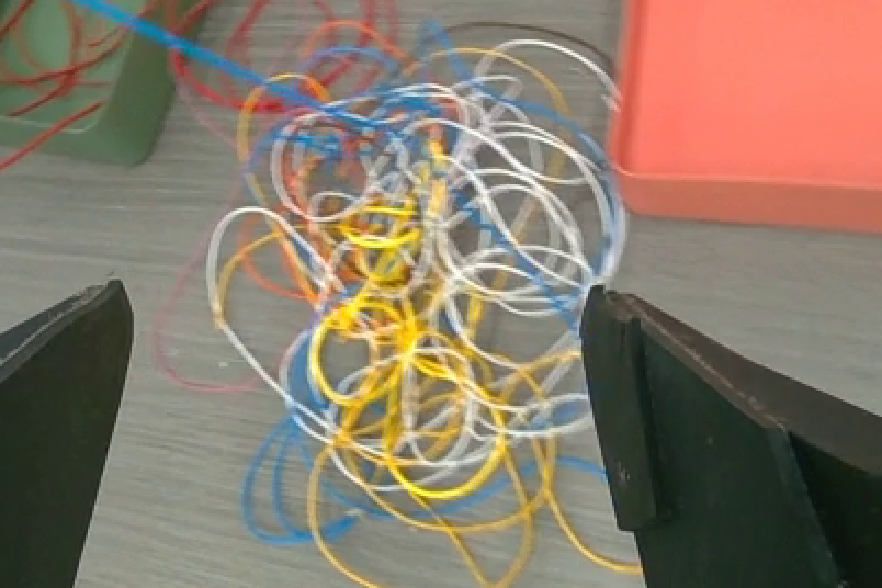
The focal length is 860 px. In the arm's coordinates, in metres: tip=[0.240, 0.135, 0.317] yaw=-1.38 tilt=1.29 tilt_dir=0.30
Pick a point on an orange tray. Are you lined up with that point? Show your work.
Orange tray: pixel (843, 58)
Going straight down, the gripper lands at: (571, 473)
Error right in the picture ≈ 0.157 m
Error up in the picture ≈ 0.205 m
Picture right, in the arm's axes = (cos(yaw), sin(yaw)) = (cos(-1.38), sin(-1.38)) = (0.190, -0.982)
Picture up, in the arm's axes = (-sin(yaw), cos(yaw)) = (0.982, 0.190)
Move = error right × picture right + error up × picture up = 0.157 × (0.190, -0.982) + 0.205 × (0.982, 0.190) = (0.231, -0.115) m
Target = tip + move = (0.240, 0.135) + (0.231, -0.115) = (0.471, 0.020) m
Length of the move = √(0.231² + (-0.115)²) = 0.258 m
Lined up (within 0.02 m)? 0.258 ≥ 0.02, so no
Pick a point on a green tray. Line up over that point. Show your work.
Green tray: pixel (132, 91)
Going straight down, the gripper lands at: (571, 473)
Error right in the picture ≈ -0.247 m
Error up in the picture ≈ 0.229 m
Picture right, in the arm's axes = (cos(yaw), sin(yaw)) = (cos(-1.38), sin(-1.38)) = (0.190, -0.982)
Picture up, in the arm's axes = (-sin(yaw), cos(yaw)) = (0.982, 0.190)
Move = error right × picture right + error up × picture up = -0.247 × (0.190, -0.982) + 0.229 × (0.982, 0.190) = (0.178, 0.286) m
Target = tip + move = (0.240, 0.135) + (0.178, 0.286) = (0.418, 0.421) m
Length of the move = √(0.178² + 0.286²) = 0.337 m
Already lined up (within 0.02 m)? 0.337 ≥ 0.02, so no
